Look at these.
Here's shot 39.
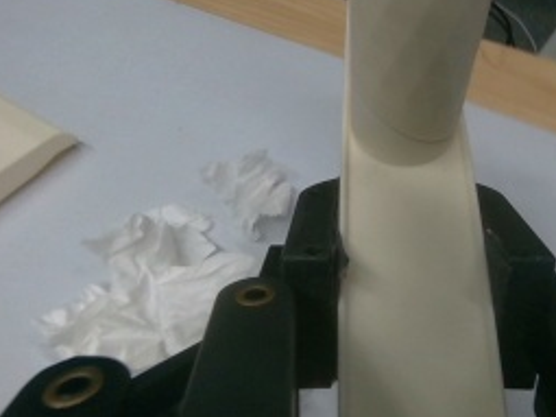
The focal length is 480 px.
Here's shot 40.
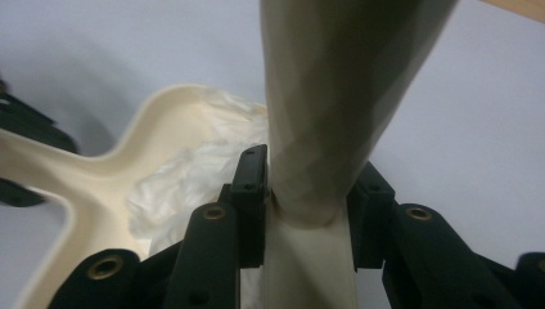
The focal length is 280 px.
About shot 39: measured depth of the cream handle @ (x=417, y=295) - 0.078 metres.
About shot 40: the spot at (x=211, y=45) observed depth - 0.255 metres.
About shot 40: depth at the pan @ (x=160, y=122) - 0.192 metres.
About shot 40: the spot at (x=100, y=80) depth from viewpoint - 0.237 metres.
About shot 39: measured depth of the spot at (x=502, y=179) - 0.235 metres.
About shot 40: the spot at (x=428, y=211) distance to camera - 0.072 metres.
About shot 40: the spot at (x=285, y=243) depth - 0.079 metres.
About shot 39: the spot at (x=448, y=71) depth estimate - 0.074 metres.
